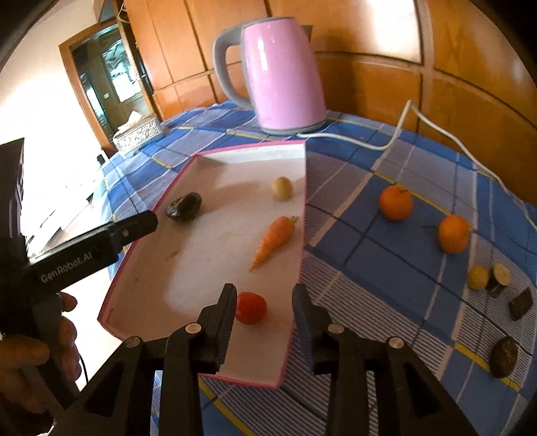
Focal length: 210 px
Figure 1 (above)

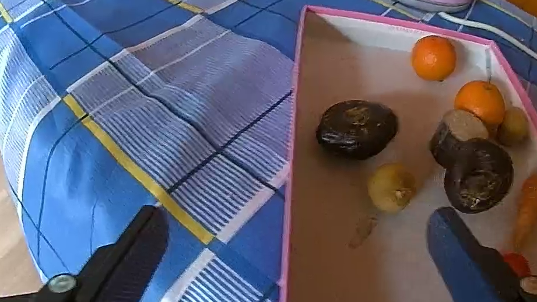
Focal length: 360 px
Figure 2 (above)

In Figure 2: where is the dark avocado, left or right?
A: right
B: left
A

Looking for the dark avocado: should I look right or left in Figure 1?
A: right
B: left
B

